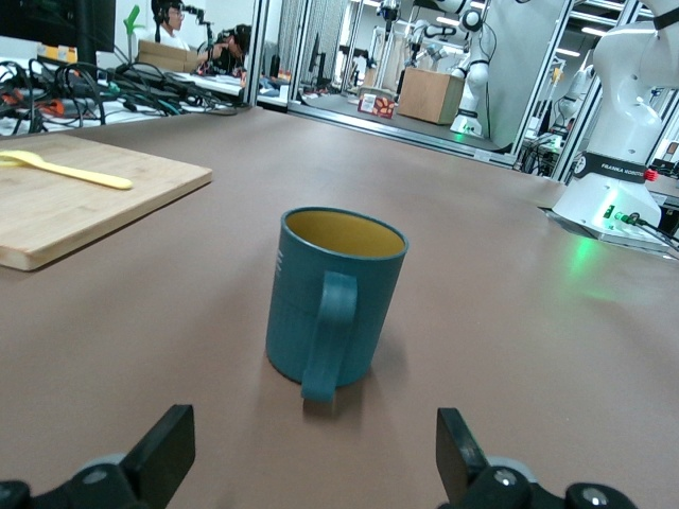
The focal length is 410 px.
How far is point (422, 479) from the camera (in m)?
0.213
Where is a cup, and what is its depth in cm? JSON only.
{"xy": [341, 257], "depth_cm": 22.5}
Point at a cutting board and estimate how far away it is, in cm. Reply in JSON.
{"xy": [53, 214], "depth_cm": 36.3}
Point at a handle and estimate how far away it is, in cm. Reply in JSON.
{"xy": [333, 322], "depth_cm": 21.4}
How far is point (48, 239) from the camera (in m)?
0.323
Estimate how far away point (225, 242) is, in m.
0.425
